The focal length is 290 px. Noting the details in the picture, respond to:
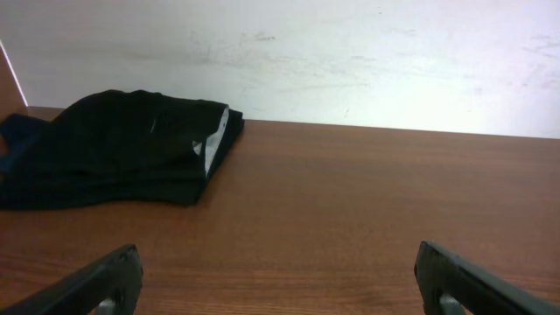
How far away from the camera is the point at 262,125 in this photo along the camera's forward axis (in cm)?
60.4

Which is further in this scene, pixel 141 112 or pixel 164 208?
pixel 141 112

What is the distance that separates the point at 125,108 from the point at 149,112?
0.146 feet

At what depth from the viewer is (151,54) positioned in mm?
567

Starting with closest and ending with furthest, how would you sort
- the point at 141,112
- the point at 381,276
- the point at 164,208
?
the point at 381,276, the point at 164,208, the point at 141,112

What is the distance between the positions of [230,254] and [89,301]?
24.7cm

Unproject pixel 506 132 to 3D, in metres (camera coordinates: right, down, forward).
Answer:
(0.505, -0.058, 0.631)

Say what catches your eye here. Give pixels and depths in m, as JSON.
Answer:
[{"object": "white wall", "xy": [351, 60], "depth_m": 0.564}]

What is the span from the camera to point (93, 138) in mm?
412

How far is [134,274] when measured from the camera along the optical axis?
91 millimetres

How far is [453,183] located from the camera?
45.8cm

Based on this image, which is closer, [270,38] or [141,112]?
[141,112]

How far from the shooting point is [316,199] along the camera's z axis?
1.311 feet

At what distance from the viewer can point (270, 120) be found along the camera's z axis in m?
0.63

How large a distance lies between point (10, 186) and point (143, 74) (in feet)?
1.05

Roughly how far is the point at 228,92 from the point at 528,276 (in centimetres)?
55.1

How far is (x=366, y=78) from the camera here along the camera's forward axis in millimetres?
580

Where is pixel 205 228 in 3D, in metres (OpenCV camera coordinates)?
(-0.091, 0.084, 0.338)
